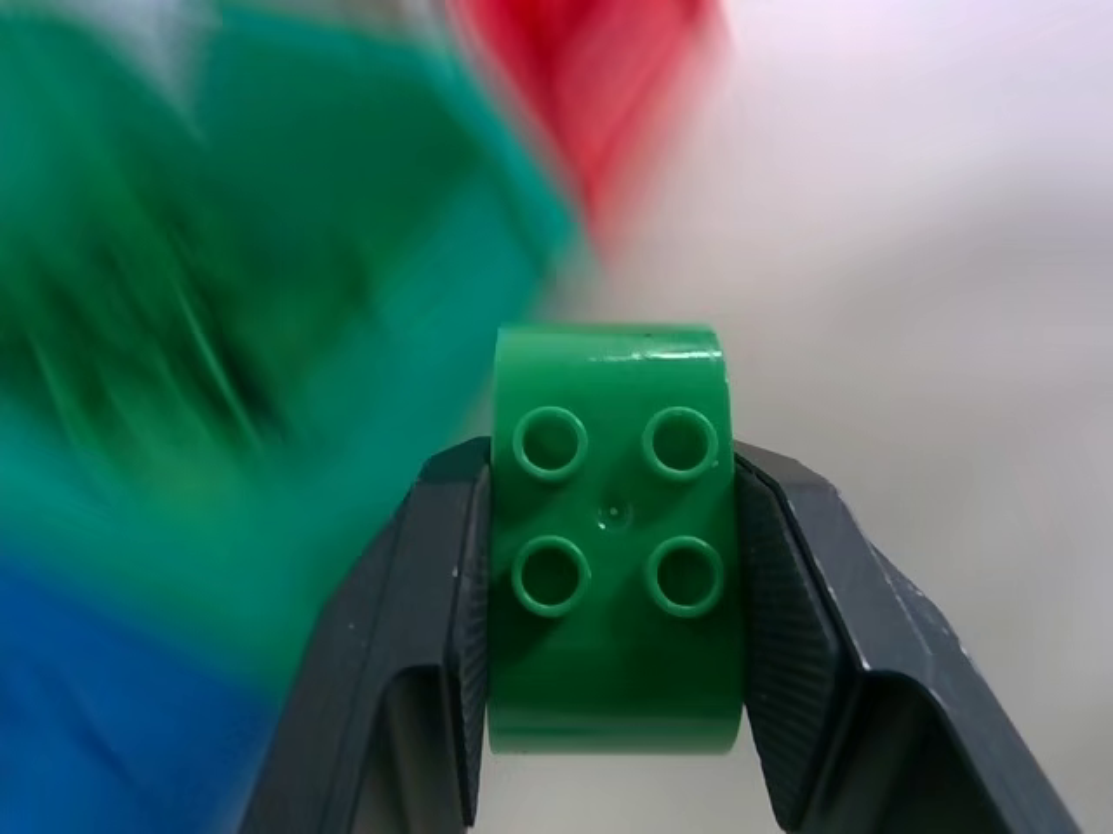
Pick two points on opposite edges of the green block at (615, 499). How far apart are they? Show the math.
Actual size ≈ 5.2 cm
Endpoints: (615, 327), (615, 751)
Apparent size = 751 - 327 = 424 px
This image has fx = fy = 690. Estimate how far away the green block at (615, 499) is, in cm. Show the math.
Depth = focal length * actual size / apparent size = 690 * 5.2 / 424 = 8.5 cm
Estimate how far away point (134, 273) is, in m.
0.18
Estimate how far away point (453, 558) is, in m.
0.07
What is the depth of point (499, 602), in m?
0.08
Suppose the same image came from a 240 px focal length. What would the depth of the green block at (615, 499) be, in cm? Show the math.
Depth = focal length * actual size / apparent size = 240 * 5.2 / 424 = 2.9 cm
